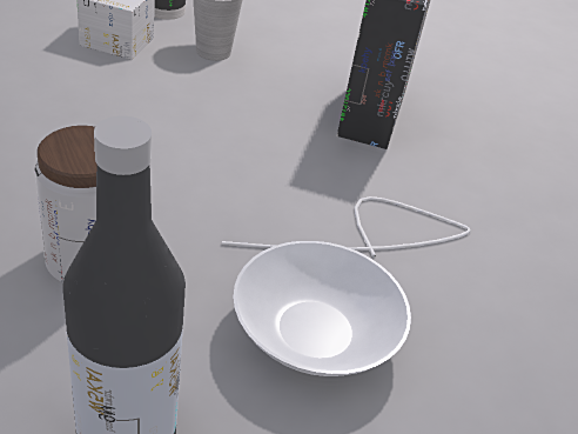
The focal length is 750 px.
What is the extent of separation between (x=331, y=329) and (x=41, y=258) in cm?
29.2

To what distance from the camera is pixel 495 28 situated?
126.2 centimetres

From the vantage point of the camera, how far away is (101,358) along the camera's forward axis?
45.9 cm

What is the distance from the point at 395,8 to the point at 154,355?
20.80 inches

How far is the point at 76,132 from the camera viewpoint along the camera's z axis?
0.67 meters

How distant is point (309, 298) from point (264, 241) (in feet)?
0.30

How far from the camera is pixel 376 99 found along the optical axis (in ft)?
3.00

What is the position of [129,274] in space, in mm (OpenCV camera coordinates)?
(-92, 33, 431)

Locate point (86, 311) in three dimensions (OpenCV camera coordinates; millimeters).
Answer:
(-120, 56, 440)

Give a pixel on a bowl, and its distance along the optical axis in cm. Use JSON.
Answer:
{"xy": [322, 308], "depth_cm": 72.6}

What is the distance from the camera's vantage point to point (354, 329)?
0.71 metres

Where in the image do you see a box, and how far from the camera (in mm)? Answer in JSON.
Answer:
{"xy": [388, 45], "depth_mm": 869}

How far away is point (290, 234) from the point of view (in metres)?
0.81

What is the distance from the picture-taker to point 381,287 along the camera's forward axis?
72.3cm

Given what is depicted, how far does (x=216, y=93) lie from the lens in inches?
39.40

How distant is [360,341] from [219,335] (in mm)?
131
